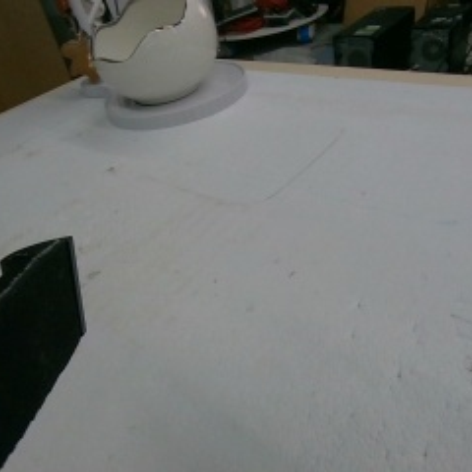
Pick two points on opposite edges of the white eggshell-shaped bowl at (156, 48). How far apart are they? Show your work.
True span ≈ 13.4 cm
Edge pixels: (93, 52), (215, 52)
Apparent span = 215 − 93 = 122 px
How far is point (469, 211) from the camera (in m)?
0.254
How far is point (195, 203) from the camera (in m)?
0.318
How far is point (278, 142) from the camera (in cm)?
36.9
